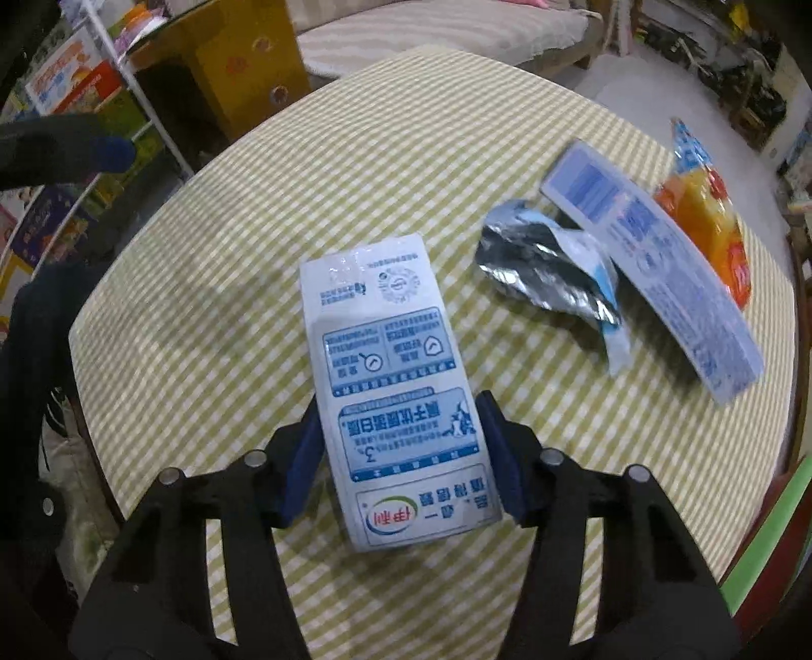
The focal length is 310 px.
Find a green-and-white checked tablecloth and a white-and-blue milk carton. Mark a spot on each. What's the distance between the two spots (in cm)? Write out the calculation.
Green-and-white checked tablecloth: at (203, 285), depth ≈ 17.1 cm
White-and-blue milk carton: at (391, 376), depth ≈ 10.0 cm
Difference across the image ≈ 13.2 cm
Depth difference = 17.1 - 10.0 = 7.1 cm
Total distance = √(difference across the image² + depth difference²) = √(13.2² + 7.1²) = 15.0 cm
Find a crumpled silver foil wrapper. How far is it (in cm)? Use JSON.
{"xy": [548, 264], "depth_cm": 11.4}
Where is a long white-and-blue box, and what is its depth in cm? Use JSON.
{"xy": [655, 259], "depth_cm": 10.5}
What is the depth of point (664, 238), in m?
0.100
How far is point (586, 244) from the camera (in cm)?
11.4
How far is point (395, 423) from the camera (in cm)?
9.4
